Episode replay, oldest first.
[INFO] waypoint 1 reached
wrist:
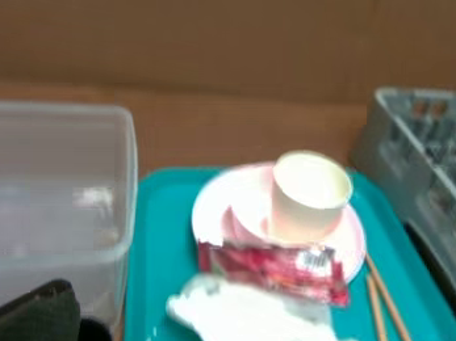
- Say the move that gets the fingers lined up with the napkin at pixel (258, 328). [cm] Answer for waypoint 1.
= 2.1 to the left, 20.6 down
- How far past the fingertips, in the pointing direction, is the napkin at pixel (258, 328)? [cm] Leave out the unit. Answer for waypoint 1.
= 17.5
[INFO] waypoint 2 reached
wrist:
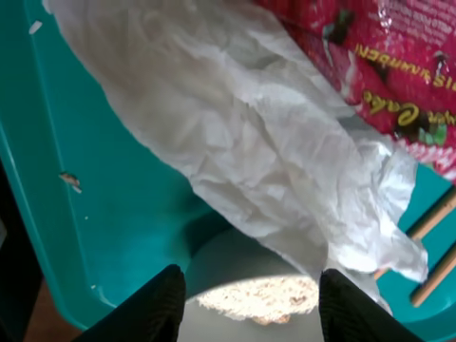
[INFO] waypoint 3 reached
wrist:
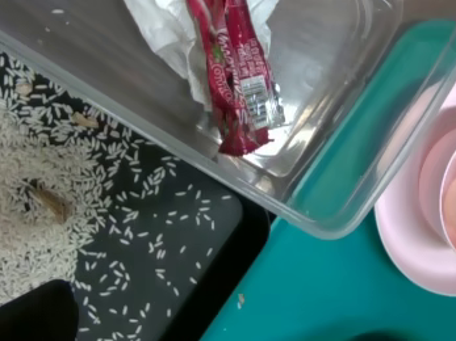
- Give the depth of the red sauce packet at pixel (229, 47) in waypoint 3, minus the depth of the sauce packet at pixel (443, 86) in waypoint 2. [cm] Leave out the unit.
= 17.1
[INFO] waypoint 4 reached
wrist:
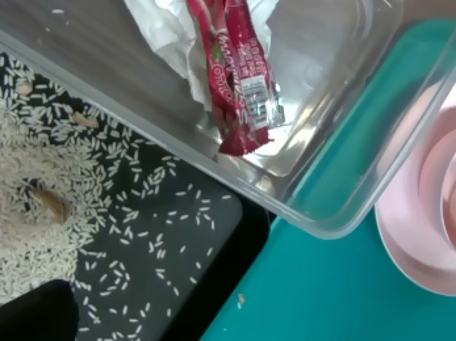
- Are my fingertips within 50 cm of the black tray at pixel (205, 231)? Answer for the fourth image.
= yes
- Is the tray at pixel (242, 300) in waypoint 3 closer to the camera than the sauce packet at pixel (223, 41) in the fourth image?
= no
